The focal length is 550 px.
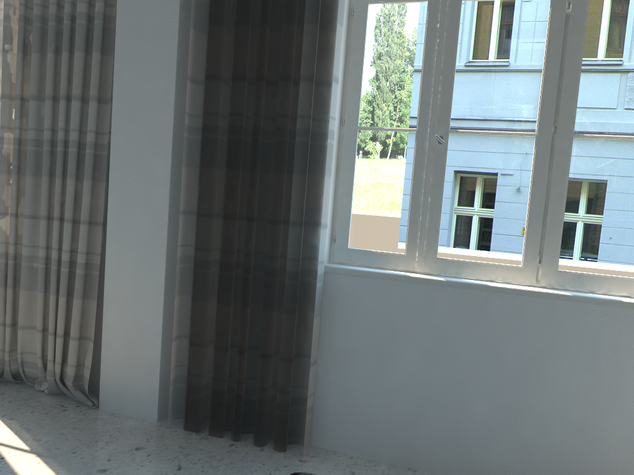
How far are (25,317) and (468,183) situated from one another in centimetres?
257

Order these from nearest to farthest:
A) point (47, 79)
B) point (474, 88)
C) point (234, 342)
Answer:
point (474, 88), point (234, 342), point (47, 79)

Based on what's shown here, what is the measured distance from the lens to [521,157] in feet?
8.13

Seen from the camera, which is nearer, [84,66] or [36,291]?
[84,66]

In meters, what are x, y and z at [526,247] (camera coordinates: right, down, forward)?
(0.95, 0.01, 2.49)

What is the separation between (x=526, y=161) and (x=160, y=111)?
1792mm

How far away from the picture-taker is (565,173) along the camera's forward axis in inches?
95.3

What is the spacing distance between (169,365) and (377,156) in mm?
1564

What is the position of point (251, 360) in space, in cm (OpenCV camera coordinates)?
(-34, 60, 281)

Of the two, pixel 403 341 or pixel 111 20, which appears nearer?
pixel 403 341

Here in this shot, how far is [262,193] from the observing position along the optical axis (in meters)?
2.74

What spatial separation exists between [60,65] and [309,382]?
221cm

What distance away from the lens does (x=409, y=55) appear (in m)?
2.61

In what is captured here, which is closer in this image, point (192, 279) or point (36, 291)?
point (192, 279)

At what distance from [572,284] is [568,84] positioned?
0.88 m

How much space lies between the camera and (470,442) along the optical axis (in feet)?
8.27

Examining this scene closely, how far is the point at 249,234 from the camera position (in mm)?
2660

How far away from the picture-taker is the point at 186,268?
9.47 ft

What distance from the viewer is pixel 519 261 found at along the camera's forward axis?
2.51 m

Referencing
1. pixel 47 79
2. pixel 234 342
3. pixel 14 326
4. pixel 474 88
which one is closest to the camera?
pixel 474 88

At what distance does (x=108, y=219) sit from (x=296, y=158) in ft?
3.65

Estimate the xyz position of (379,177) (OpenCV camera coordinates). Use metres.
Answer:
(0.31, -0.33, 2.69)

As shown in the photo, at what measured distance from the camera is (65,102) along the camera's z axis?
3.00 metres
